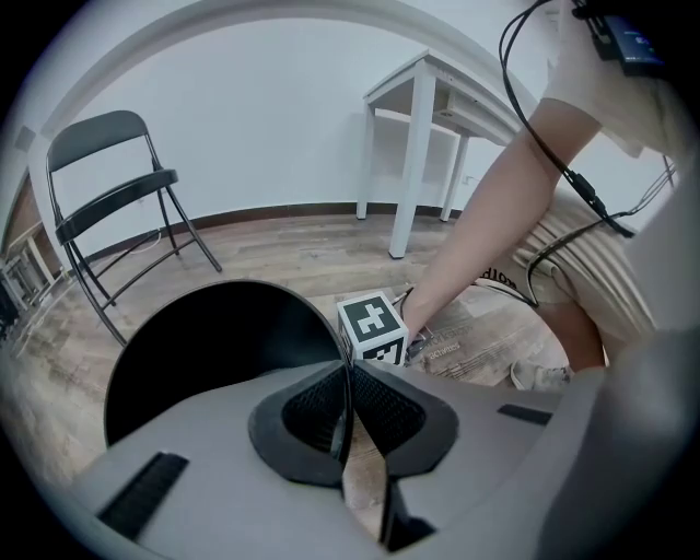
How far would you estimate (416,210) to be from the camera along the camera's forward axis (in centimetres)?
124.0

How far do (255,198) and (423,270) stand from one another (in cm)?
111.7

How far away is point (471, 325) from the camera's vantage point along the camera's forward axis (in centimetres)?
43.7

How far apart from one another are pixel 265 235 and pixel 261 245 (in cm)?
11.7

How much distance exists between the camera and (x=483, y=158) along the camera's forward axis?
1052 millimetres

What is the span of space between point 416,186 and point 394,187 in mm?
688

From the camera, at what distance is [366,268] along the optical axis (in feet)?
2.101

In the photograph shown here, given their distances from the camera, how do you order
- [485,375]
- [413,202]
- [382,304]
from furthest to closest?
[413,202], [485,375], [382,304]

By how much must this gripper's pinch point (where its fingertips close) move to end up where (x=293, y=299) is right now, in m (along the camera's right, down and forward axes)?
(-0.063, -0.034, 0.044)

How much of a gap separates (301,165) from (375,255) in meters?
0.774

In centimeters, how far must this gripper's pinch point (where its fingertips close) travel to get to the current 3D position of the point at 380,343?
6.0

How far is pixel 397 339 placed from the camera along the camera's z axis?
172 millimetres

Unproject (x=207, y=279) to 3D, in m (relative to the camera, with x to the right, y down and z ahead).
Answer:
(-0.569, 0.000, 0.537)

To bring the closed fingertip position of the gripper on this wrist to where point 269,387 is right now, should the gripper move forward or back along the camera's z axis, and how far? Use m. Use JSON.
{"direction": "back", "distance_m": 0.046}

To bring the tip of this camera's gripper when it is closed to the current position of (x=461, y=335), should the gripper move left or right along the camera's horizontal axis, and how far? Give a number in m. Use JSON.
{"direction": "right", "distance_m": 0.308}

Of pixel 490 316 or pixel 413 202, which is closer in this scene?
pixel 490 316

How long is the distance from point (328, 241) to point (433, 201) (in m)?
1.018

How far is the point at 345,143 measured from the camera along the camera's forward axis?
87.8cm

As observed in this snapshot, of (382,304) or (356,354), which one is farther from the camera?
(382,304)

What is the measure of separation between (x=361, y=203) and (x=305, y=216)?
1.298 ft

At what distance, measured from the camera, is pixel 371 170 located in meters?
1.011

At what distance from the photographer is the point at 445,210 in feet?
3.906

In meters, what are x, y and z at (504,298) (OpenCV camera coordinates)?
(0.638, 0.077, 0.537)

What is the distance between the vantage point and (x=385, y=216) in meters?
1.182

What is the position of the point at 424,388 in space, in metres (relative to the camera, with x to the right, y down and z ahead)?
(0.034, 0.051, 0.065)

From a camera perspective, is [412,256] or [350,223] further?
[350,223]

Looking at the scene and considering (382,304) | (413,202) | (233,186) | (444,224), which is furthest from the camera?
(444,224)
